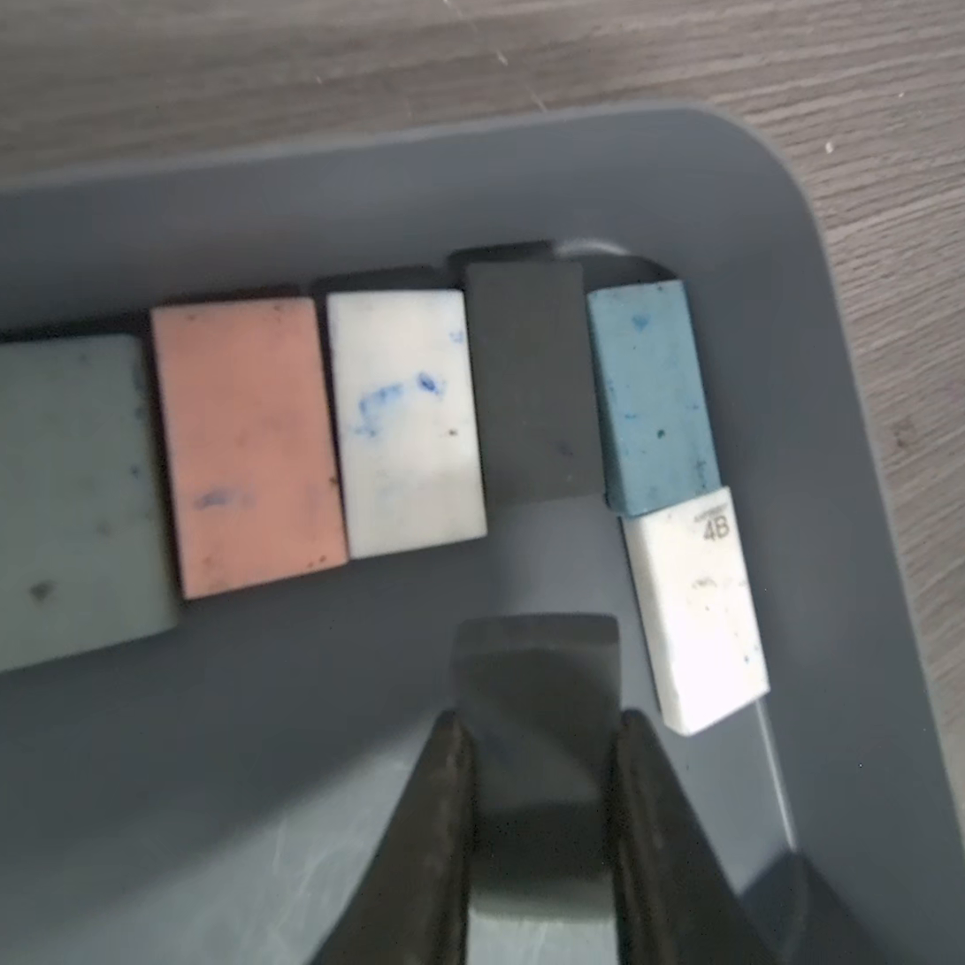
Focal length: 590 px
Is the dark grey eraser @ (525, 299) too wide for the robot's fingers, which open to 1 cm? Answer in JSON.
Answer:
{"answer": true}
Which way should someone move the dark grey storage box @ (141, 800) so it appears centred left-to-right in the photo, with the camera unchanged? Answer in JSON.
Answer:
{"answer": "right"}
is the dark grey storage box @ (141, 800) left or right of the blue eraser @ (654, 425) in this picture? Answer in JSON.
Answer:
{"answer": "left"}
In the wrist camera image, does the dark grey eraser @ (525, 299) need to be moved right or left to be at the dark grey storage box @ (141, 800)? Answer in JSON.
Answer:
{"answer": "left"}
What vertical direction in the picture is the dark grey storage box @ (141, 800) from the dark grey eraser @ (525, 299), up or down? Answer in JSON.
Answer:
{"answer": "down"}
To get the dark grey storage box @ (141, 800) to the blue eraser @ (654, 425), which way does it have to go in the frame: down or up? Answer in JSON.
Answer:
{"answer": "up"}
